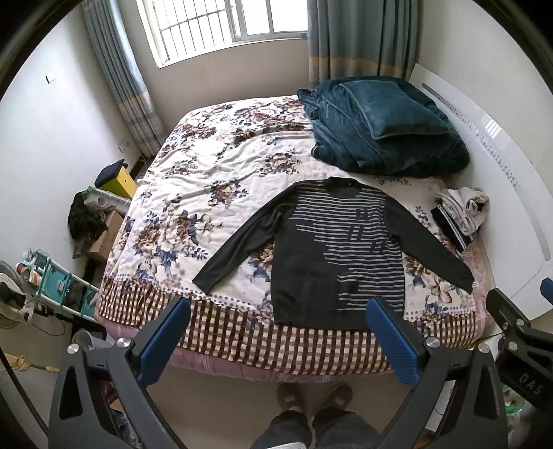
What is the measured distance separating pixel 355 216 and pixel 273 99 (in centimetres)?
110.8

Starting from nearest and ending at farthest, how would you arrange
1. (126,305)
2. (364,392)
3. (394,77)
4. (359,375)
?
1. (359,375)
2. (126,305)
3. (364,392)
4. (394,77)

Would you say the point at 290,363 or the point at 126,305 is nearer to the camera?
the point at 290,363

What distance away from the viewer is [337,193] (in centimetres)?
83.6

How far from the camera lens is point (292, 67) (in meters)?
1.308

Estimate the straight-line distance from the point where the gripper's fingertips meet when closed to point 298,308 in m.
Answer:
0.515

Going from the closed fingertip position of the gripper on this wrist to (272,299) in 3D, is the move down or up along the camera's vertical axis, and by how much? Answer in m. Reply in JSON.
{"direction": "down", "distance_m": 0.170}

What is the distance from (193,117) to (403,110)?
4.652 feet

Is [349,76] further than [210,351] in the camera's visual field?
Yes

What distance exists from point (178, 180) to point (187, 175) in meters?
0.054

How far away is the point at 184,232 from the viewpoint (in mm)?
786

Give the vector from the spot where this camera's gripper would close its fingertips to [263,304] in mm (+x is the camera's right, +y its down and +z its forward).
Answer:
(-42, 184, 491)

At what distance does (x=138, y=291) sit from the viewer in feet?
2.154

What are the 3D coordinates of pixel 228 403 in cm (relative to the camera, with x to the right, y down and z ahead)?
(-24.9, 86.1, 78.8)

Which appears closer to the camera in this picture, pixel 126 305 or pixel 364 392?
pixel 126 305

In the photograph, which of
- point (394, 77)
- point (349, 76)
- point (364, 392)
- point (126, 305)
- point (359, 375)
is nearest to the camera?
point (359, 375)

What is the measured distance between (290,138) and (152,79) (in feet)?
4.980

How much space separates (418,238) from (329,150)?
566 mm

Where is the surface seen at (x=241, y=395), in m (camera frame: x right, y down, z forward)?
(-0.181, 0.811, 0.811)

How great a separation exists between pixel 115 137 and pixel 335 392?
2.594m

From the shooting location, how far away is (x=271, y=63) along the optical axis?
1284 mm

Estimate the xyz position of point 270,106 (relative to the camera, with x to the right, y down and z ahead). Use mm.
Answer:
(-46, -870, 1259)

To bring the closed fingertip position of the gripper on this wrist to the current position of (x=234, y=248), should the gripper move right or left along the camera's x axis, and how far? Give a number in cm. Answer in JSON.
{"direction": "left", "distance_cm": 15.1}

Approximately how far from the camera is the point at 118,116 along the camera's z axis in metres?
1.402

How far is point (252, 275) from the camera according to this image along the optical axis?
67.8cm

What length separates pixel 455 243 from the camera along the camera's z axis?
0.644m

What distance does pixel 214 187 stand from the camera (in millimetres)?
901
